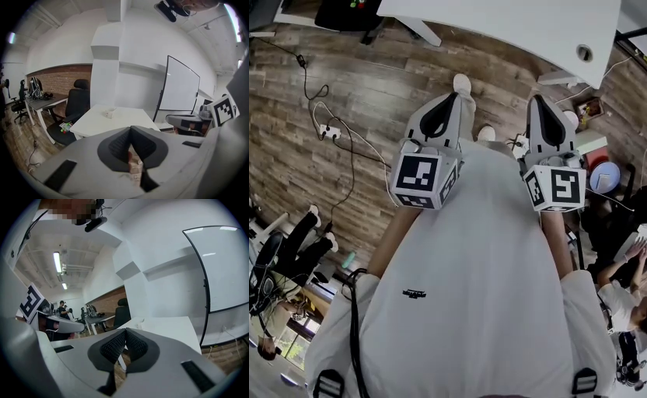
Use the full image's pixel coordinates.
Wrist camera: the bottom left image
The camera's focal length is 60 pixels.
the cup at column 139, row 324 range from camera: 0.54 meters
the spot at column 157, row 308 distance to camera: 0.88 meters
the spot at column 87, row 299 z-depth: 3.39 meters
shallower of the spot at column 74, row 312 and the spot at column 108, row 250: the spot at column 108, row 250
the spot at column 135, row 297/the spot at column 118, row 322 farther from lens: the spot at column 118, row 322
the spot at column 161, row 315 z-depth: 0.84 meters
